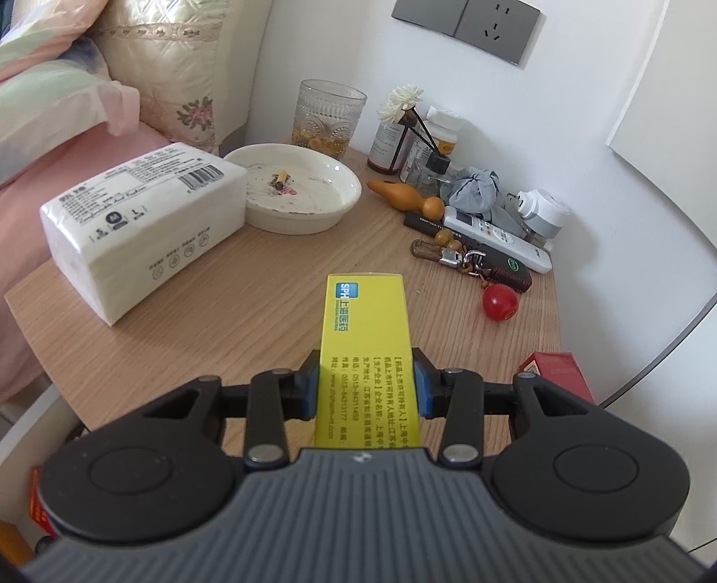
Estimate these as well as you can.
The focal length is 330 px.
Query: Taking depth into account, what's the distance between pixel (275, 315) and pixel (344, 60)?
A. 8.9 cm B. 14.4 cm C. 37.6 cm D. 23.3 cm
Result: C. 37.6 cm
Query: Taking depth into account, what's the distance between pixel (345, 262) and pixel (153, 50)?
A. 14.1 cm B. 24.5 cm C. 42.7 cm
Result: C. 42.7 cm
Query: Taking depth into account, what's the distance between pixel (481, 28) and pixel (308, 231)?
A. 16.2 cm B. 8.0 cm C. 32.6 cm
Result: C. 32.6 cm
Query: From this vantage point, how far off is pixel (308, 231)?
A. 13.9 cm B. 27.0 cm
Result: B. 27.0 cm
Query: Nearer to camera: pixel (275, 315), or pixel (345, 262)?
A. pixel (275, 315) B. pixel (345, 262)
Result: A. pixel (275, 315)
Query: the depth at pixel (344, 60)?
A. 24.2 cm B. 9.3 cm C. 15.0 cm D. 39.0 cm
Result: D. 39.0 cm
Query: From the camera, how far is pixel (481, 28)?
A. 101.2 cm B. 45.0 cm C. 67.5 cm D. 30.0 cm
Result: D. 30.0 cm
